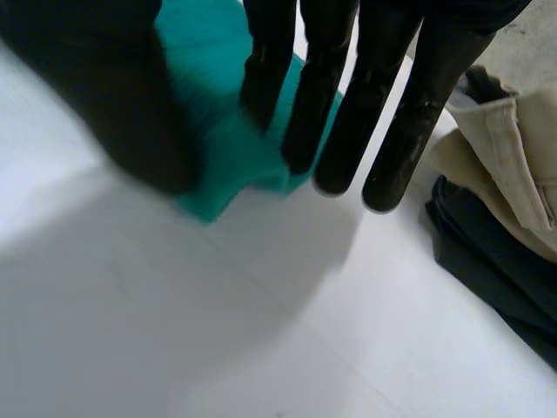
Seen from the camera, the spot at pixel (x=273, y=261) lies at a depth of 14 centimeters.
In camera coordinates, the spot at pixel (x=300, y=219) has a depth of 16 centimeters.
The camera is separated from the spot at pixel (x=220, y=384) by 10 centimeters.
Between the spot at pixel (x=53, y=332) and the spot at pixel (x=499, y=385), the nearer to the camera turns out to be the spot at pixel (x=53, y=332).
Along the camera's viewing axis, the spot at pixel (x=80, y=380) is 8 centimeters out.
